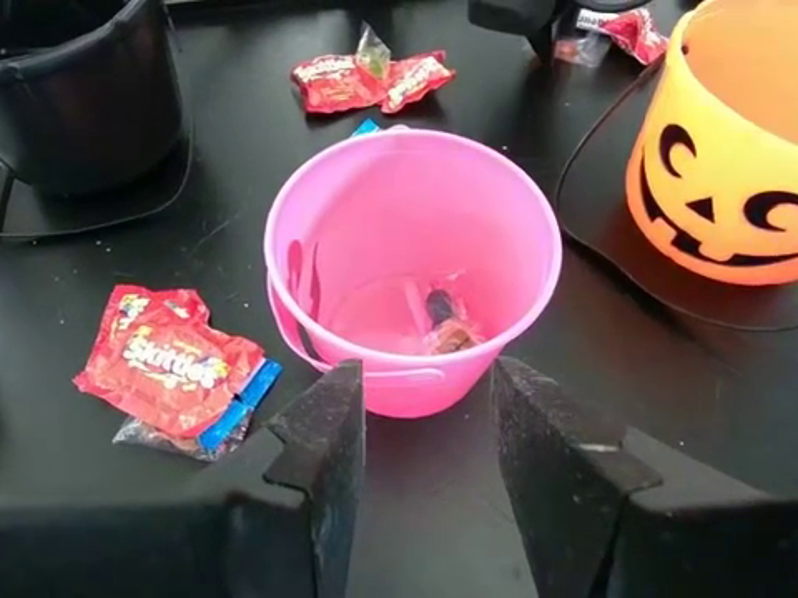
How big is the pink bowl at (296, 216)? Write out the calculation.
Real size ~ 15.3 cm
Edges: (307, 362), (499, 155)
Apparent size = sqrt((499 - 307)**2 + (362 - 155)**2) = 282 px
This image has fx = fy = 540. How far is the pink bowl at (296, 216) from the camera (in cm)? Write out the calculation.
Distance = focal length * real size / apparent size = 540 * 15.3 / 282 = 29.3 cm
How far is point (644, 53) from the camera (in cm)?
51.5
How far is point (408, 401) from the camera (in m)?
0.297
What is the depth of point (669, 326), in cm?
36.9
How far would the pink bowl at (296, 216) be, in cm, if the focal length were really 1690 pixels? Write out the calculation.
Distance = focal length * real size / apparent size = 1690 * 15.3 / 282 = 91.7 cm
